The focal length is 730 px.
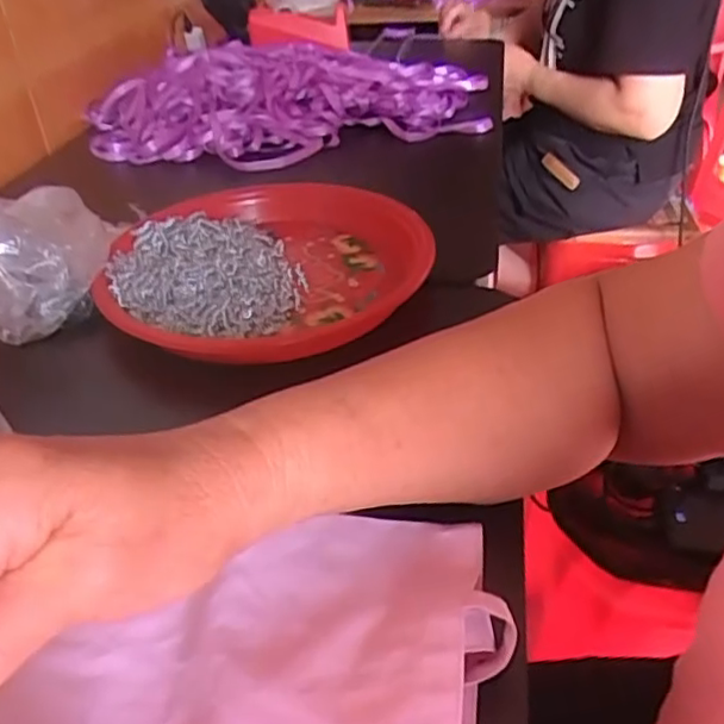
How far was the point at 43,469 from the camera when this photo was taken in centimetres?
19.0

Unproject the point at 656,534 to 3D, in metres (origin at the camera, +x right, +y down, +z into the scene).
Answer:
(0.270, 0.158, 0.667)

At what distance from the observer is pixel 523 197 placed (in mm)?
1250

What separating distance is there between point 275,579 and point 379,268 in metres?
0.284

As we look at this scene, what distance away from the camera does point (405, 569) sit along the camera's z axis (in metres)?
0.314

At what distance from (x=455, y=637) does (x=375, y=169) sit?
0.643m

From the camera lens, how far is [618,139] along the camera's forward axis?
1.115 m

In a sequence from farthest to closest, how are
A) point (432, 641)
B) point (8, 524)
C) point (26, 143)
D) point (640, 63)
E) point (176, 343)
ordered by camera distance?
point (640, 63) → point (26, 143) → point (176, 343) → point (432, 641) → point (8, 524)

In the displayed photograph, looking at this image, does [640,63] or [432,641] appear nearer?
[432,641]

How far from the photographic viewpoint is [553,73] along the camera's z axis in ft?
3.778

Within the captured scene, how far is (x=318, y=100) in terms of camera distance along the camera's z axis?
0.804 metres

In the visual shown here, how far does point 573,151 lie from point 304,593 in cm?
102.6

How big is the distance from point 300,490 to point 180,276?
29.9cm

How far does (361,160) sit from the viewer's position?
80.7 centimetres

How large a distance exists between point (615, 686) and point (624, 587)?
0.778ft

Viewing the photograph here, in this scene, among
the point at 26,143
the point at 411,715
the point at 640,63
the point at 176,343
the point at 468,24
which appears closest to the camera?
the point at 411,715

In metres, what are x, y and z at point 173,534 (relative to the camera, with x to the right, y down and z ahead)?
(-0.054, 0.050, 0.210)

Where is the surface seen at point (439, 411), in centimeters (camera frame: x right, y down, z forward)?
(3.2, 2.0, 29.7)

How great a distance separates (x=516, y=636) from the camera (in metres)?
0.271

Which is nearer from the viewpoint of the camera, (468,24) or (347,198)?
(347,198)

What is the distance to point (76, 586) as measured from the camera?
0.192 meters

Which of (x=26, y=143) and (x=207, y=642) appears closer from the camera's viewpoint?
(x=207, y=642)
